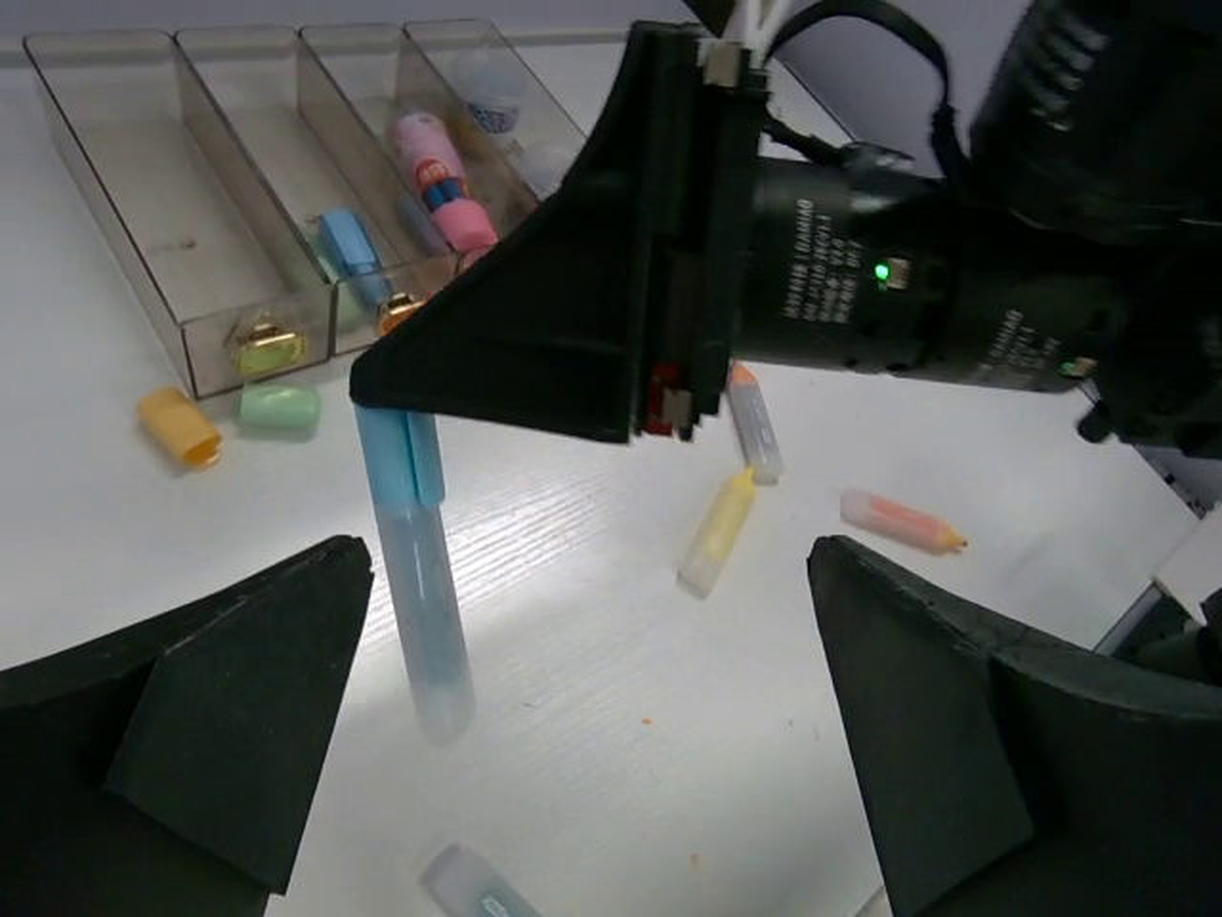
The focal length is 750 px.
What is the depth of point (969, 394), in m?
0.65
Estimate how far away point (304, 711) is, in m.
0.12
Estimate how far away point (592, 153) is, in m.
0.18
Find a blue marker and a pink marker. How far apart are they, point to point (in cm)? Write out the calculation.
Blue marker: at (401, 447), depth ~ 21.2 cm
Pink marker: at (430, 163), depth ~ 50.6 cm
Difference in the image plane ~ 21.3 cm
Depth difference = 50.6 - 21.2 = 29.4 cm
Total distance = sqrt(difference in the image plane**2 + depth difference**2) = sqrt(21.3**2 + 29.4**2) = 36.3 cm
